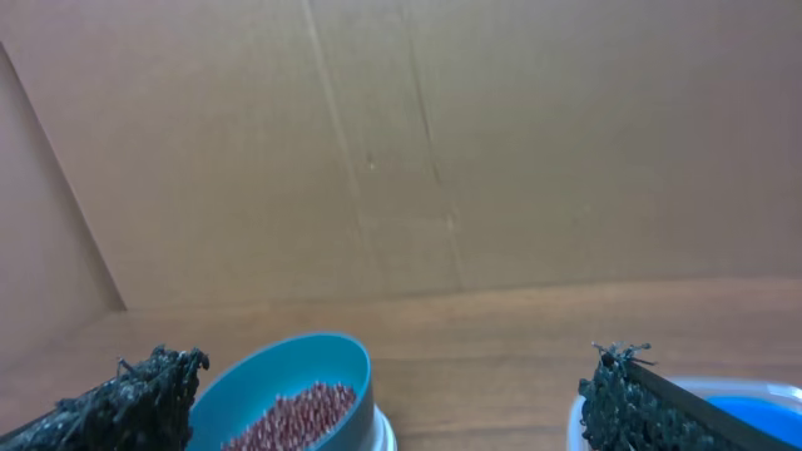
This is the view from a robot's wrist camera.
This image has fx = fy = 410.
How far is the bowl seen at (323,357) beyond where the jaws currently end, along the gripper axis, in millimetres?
Around 251 millimetres to go.

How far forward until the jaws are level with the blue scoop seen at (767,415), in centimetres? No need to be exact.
I'd say 11 centimetres.

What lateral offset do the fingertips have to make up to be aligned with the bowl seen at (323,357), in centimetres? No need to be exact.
Close to 8 centimetres left.

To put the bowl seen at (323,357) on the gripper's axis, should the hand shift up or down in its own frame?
Shift down.

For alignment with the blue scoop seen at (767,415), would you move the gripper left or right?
Hmm, right.

